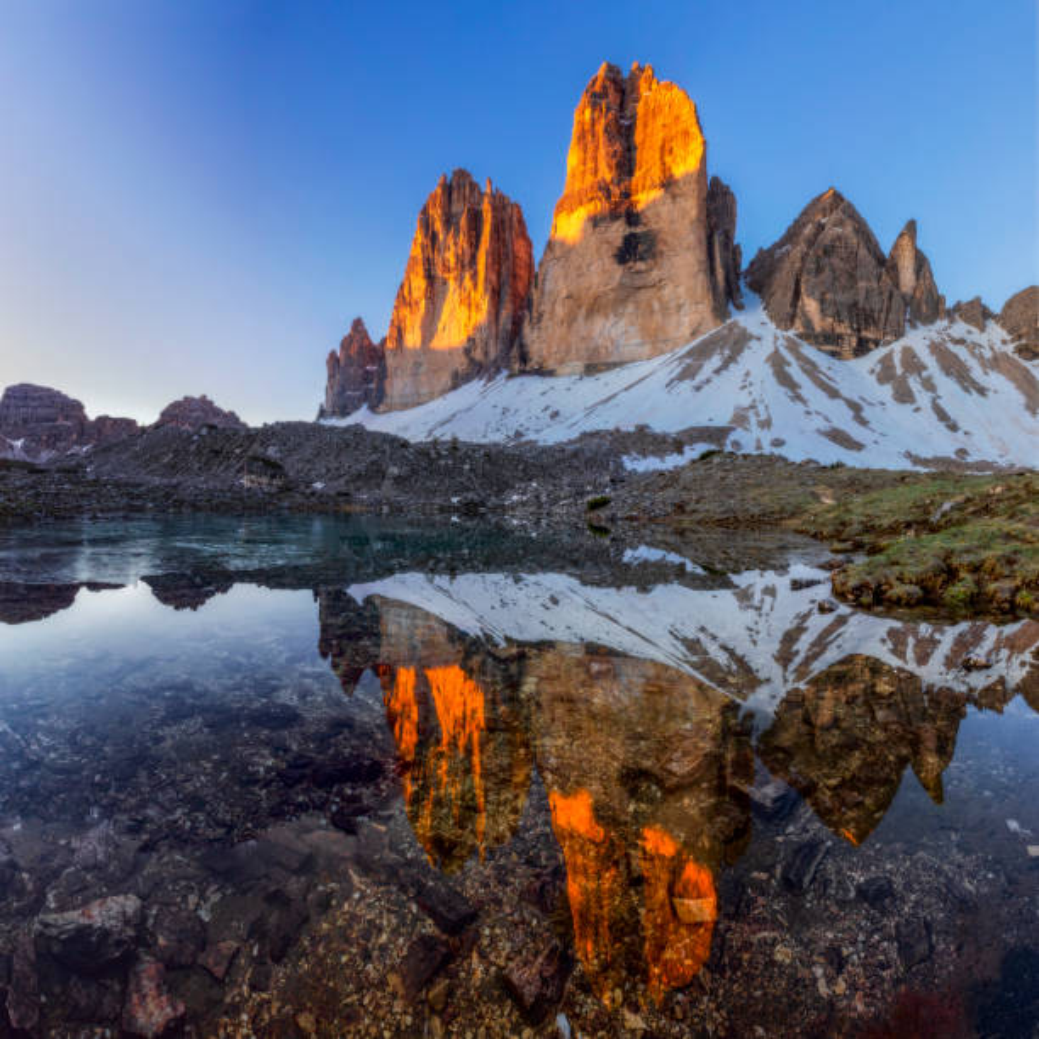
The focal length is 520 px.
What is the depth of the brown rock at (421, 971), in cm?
212.3
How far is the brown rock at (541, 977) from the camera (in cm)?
205.7
